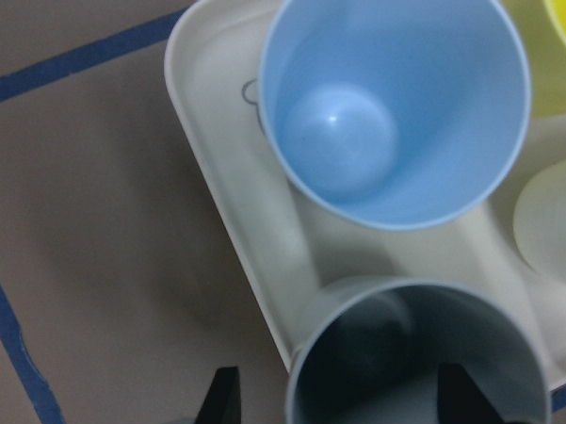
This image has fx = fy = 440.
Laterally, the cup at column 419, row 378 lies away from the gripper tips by 4 centimeters right.
